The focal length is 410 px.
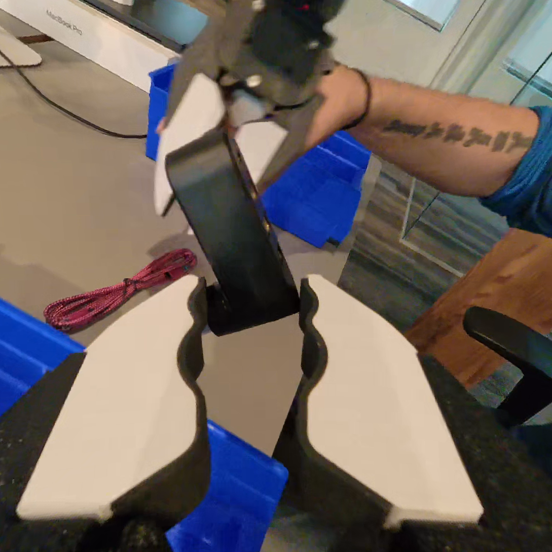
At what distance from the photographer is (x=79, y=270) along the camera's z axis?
14.50 inches

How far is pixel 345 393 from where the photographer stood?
0.08 meters

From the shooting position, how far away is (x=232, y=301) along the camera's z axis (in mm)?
128

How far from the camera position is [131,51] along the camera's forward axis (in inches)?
26.02

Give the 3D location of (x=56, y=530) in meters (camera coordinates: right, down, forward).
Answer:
(-0.032, 0.037, 0.054)

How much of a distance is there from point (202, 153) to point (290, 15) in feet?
0.66

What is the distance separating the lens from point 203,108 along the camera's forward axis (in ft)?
0.89

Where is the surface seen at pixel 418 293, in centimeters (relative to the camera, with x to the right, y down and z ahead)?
(73.7, 10.3, 218.7)

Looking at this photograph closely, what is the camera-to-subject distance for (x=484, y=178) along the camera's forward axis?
0.47 m

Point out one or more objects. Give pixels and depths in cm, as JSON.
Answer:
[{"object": "black hub", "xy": [229, 229], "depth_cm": 11.9}]

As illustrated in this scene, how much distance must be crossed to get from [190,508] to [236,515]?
0.18 metres

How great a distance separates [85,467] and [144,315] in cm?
4.5

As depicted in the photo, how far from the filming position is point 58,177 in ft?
1.47

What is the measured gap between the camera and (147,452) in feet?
0.22

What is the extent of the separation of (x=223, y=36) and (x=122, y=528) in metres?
0.28
